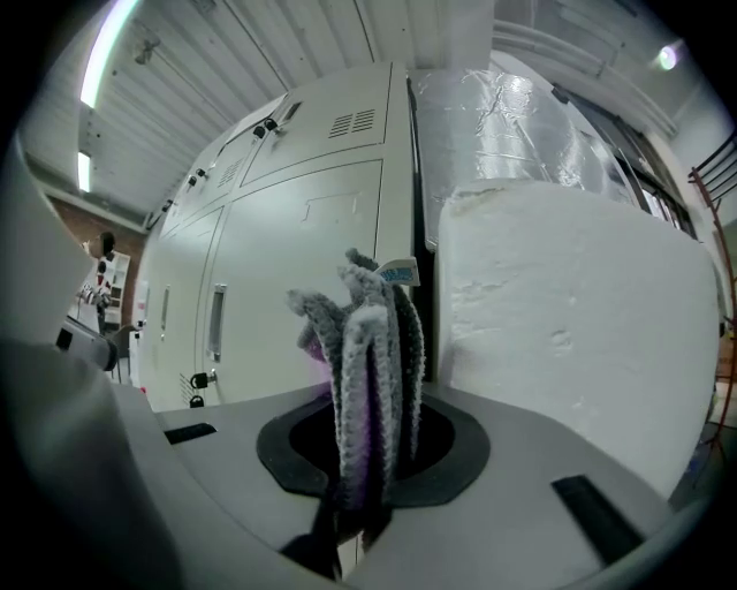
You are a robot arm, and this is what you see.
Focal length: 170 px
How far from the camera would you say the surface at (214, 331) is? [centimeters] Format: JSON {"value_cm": 18.9}
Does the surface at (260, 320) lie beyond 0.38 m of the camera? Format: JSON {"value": false}
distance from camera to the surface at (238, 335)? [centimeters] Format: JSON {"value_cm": 17.5}
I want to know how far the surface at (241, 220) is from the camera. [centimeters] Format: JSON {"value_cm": 21.2}
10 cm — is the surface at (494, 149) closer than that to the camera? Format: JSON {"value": false}
